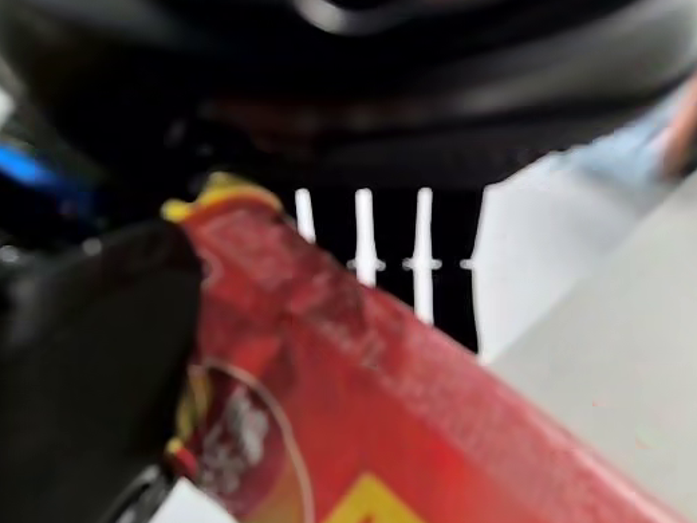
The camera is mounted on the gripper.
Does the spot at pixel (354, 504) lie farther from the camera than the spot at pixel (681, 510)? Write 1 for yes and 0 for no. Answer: 0
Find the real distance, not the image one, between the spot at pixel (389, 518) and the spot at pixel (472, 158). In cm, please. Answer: Estimated: 6.2 cm.
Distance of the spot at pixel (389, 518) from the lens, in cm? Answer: 6.9 cm.
